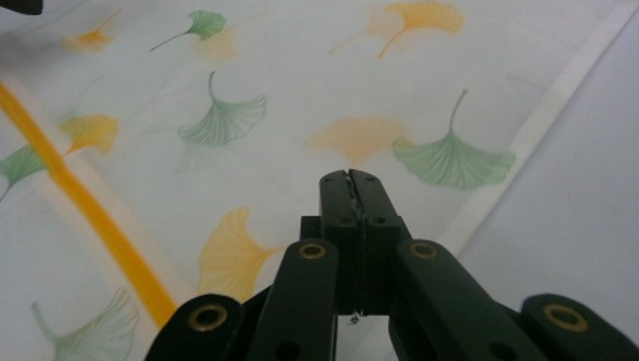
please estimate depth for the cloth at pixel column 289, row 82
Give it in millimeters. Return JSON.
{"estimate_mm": 207}
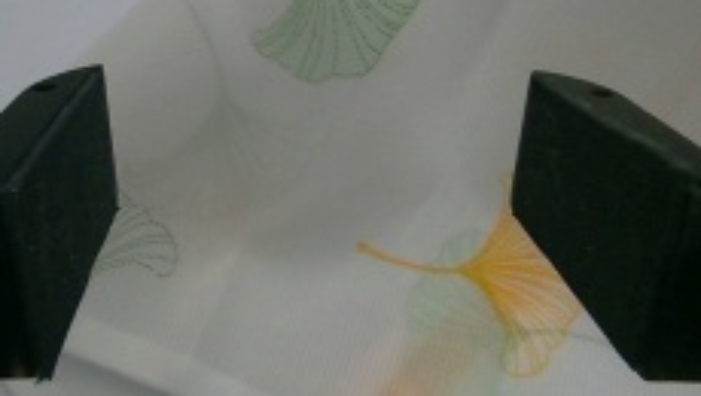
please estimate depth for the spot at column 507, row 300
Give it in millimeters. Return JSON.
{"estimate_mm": 199}
